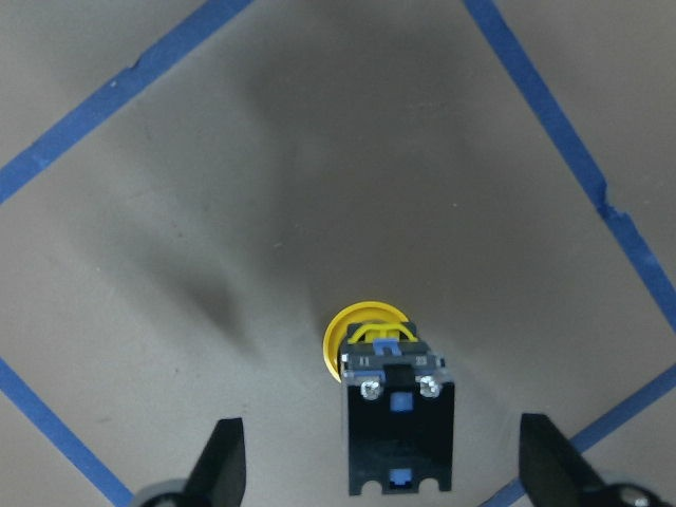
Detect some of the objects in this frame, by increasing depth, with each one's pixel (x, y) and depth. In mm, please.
blue tape: [170, 49], 184 mm
blue tape: [18, 392], 201 mm
blue tape: [625, 238], 207 mm

